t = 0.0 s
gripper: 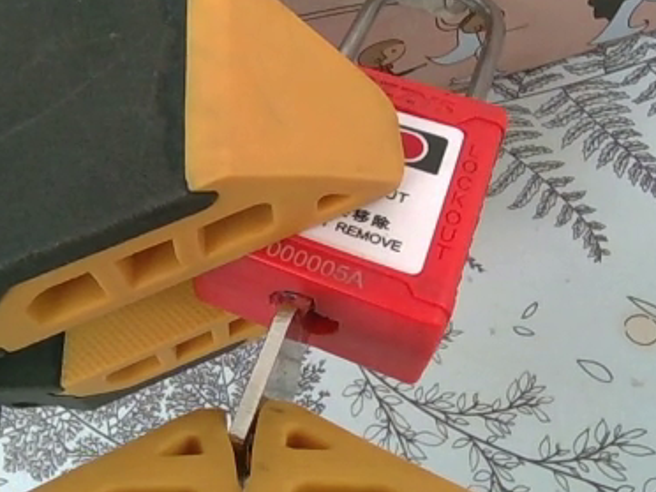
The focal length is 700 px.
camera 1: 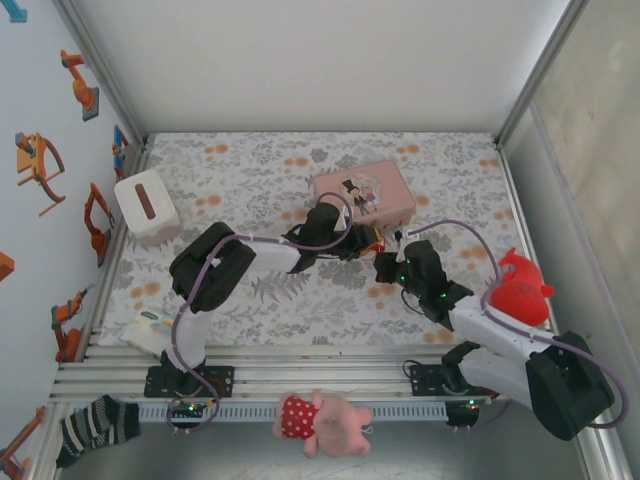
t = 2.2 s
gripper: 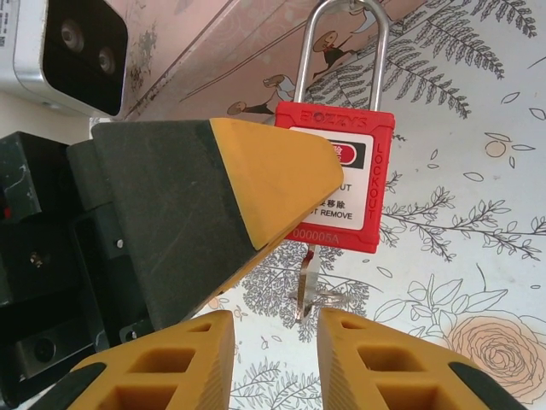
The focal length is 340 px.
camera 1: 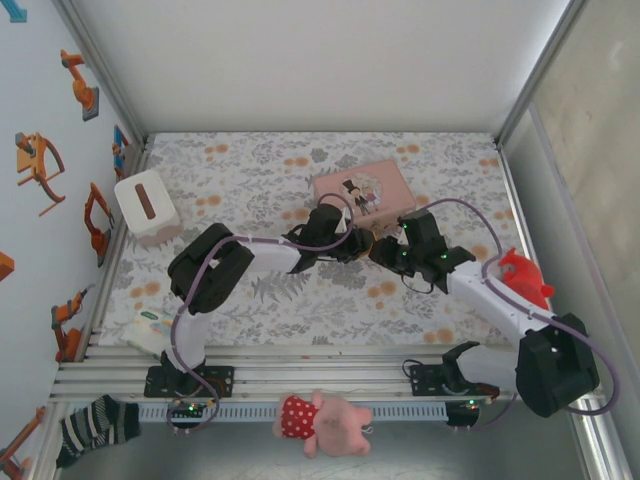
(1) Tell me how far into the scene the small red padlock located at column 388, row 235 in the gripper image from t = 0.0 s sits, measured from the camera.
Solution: 0.098m
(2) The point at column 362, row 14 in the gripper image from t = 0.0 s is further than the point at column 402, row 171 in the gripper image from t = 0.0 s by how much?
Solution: 0.061m
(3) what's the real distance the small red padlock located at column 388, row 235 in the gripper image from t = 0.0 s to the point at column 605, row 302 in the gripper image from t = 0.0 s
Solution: 0.099m
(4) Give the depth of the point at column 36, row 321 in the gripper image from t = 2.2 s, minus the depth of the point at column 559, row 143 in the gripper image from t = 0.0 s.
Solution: -0.108m
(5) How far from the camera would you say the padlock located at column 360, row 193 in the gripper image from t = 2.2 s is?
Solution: 0.106m
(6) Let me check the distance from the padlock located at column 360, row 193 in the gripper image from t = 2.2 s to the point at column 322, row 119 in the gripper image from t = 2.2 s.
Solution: 0.027m
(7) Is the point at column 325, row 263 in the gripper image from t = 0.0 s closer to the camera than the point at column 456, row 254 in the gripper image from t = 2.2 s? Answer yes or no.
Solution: yes
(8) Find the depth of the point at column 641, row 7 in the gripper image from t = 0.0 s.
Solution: 0.185m
